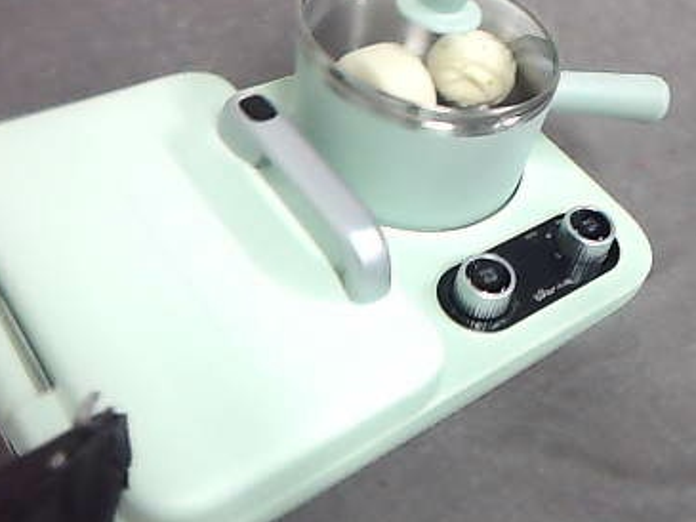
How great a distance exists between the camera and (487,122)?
1.492ft

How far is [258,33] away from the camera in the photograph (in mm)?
706

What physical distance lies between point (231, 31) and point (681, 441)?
458 millimetres

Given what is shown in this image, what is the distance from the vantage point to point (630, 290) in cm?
50.9

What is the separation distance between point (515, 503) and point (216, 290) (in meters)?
0.20

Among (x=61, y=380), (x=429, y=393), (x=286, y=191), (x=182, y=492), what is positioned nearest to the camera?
(x=182, y=492)

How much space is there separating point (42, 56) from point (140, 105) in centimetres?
18.8

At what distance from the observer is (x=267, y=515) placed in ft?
1.35

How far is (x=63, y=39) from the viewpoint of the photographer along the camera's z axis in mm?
669

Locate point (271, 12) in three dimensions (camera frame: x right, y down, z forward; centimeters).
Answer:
(-6.3, -20.8, 72.7)

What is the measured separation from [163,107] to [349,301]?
6.68 inches

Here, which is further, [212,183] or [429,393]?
[212,183]

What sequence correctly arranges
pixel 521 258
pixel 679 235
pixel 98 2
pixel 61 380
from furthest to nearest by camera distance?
pixel 98 2
pixel 679 235
pixel 521 258
pixel 61 380

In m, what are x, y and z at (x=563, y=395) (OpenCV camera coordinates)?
(0.132, 0.083, 0.523)

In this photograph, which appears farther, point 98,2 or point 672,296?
point 98,2

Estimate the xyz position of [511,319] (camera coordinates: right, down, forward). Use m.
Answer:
(0.091, 0.033, 0.478)

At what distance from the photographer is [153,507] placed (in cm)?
37.2

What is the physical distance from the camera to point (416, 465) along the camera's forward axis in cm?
48.4

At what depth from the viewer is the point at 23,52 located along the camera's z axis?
0.65 metres

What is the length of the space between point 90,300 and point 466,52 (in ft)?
0.81

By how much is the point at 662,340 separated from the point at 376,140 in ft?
0.80

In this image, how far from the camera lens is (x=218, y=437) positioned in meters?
0.39

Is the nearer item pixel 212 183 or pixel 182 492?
pixel 182 492
